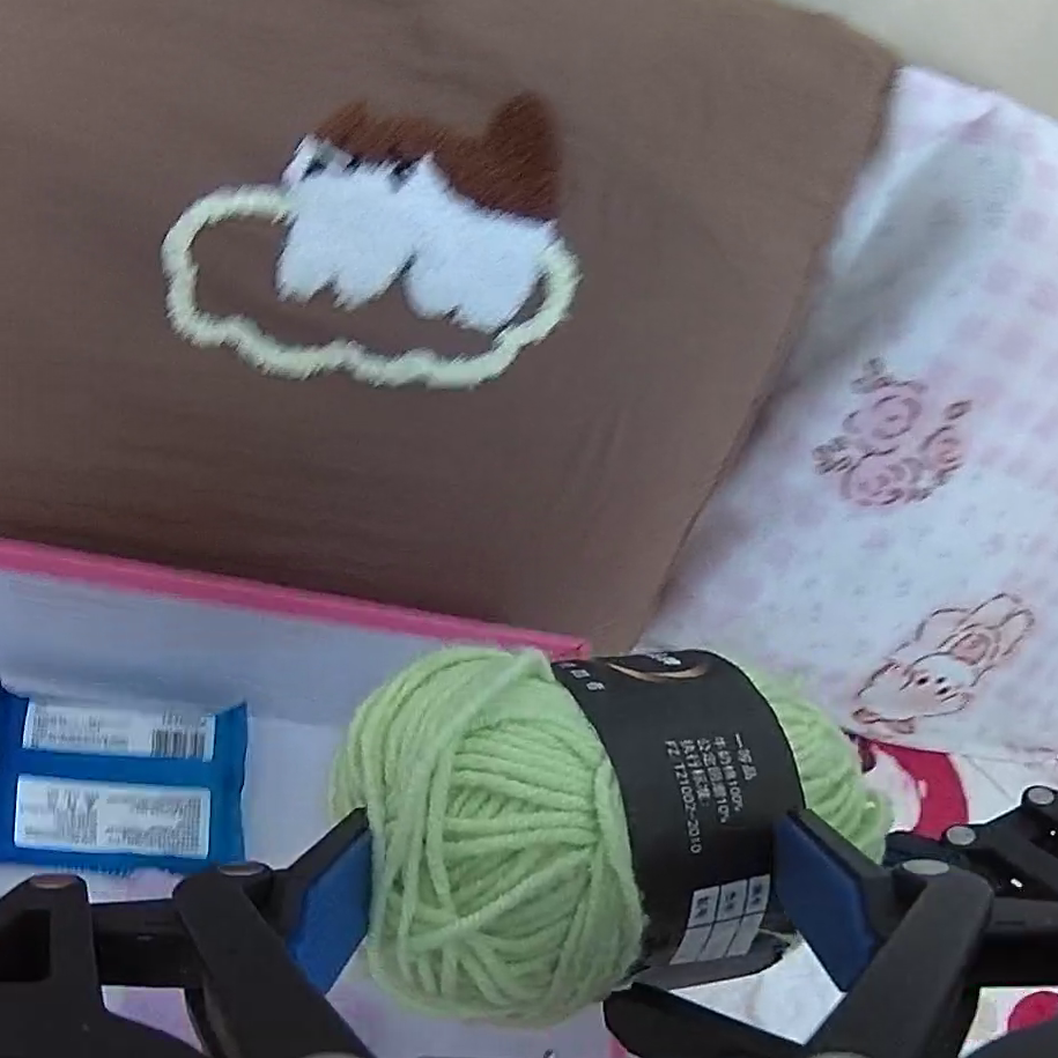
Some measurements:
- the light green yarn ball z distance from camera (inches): 5.5
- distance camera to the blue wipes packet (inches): 13.0
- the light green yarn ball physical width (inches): 1.6
